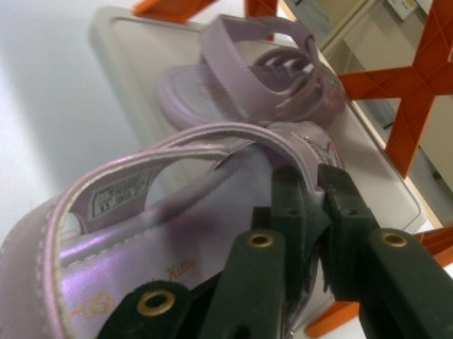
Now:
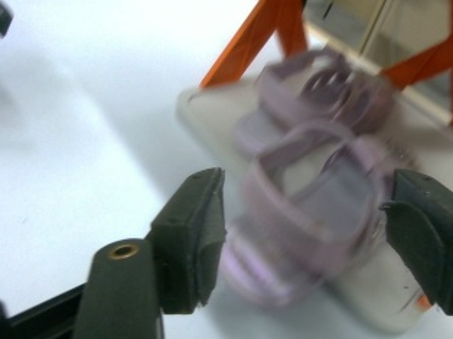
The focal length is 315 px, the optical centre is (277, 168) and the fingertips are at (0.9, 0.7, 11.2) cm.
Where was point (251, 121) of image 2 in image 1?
[184, 76]
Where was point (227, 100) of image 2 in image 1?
[161, 39]
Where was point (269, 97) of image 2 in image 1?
[213, 55]
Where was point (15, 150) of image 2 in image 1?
out of view
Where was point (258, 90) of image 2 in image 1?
[202, 40]
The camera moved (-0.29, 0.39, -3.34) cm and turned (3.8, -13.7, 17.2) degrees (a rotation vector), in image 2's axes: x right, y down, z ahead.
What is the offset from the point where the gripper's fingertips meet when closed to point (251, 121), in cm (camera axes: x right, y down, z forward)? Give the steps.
Match in image 1: (184, 76)
Lens distortion: small
Corrected for the turn = (184, 76) rotated by (-3.8, 13.7, -17.2) degrees = (243, 121)
Disparity in x = 243 - 251 = -8 px, too small to triangulate
Depth by eye ~ 24.4 cm
Right of the camera = (x - centre x) * depth / focal length = (251 - 277) * 24.4 / 315 = -2.0 cm
Down from the camera = (y - centre y) * depth / focal length = (121 - 168) * 24.4 / 315 = -3.6 cm
Offset = (right, down, depth) - fingertips = (-2.0, -3.6, 24.4) - (0.9, 0.7, 11.2) = (-2.9, -4.3, 13.2) cm
If I closed now, would that point be between the fingertips? no
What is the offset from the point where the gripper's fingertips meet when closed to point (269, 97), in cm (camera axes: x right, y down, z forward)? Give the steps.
Match in image 1: (213, 55)
Lens distortion: small
Corrected for the turn = (213, 55) rotated by (-3.8, 13.7, -17.2) degrees = (263, 93)
Disparity in x = 263 - 269 = -6 px, too small to triangulate
Depth by eye ~ 21.2 cm
Right of the camera = (x - centre x) * depth / focal length = (269 - 277) * 21.2 / 315 = -0.5 cm
Down from the camera = (y - centre y) * depth / focal length = (97 - 168) * 21.2 / 315 = -4.8 cm
Offset = (right, down, depth) - fingertips = (-0.5, -4.8, 21.2) - (0.9, 0.7, 11.2) = (-1.4, -5.5, 10.0) cm
If I closed now, would that point be between the fingertips? no
